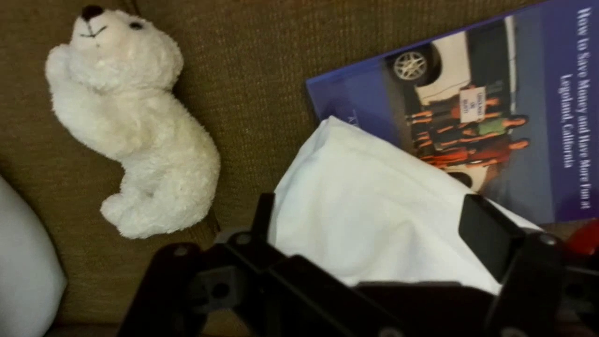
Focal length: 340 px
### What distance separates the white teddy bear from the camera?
Approx. 24.0 cm

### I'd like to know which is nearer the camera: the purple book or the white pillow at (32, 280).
The purple book

